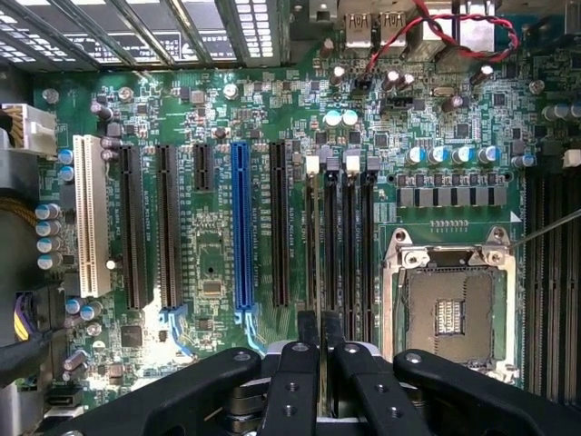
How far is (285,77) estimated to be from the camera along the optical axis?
0.655 feet

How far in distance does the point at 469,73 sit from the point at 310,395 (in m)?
0.195

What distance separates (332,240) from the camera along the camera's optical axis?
0.201 m

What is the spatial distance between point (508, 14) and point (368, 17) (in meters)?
0.074

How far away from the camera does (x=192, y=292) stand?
0.206 m

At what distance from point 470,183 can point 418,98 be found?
0.056 metres

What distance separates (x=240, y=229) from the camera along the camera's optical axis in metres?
0.194

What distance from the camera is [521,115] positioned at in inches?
7.89

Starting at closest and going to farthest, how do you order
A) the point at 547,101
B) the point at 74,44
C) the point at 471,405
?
the point at 471,405 → the point at 74,44 → the point at 547,101

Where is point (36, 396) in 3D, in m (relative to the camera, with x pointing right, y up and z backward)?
(-0.142, -0.098, -0.199)

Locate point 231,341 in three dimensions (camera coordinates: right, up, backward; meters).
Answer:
(-0.034, -0.069, -0.207)

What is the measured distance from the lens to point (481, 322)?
0.671ft

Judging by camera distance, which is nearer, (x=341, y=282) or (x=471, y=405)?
(x=471, y=405)

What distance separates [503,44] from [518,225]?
10.1 cm

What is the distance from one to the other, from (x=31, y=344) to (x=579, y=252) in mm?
284

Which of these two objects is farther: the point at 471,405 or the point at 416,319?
the point at 416,319

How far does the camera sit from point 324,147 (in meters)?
0.199

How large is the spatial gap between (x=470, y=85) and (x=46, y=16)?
0.209 metres

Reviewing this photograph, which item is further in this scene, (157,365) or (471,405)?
(157,365)

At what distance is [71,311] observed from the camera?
197mm

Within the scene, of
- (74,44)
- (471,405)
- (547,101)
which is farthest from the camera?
(547,101)

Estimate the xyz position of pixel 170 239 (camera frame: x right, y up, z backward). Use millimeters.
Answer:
(-65, -9, -195)

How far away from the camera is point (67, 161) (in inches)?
7.64
